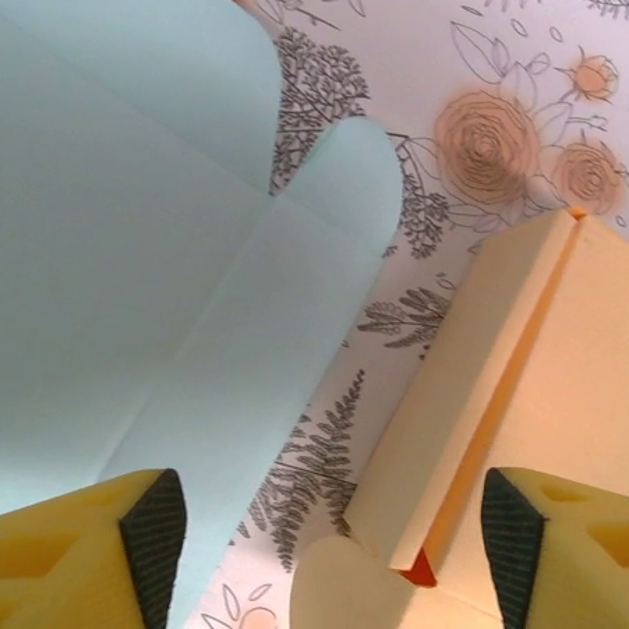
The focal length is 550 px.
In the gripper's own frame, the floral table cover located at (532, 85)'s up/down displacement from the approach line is 2.2 inches up.
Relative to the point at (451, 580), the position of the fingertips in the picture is higher.
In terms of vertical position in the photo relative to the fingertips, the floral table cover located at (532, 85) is further up.
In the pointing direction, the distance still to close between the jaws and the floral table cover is 5.4 inches.
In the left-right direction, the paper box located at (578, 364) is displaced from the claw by 2.5 inches to the right.
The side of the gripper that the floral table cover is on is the right.
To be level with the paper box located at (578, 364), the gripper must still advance 1.9 inches.
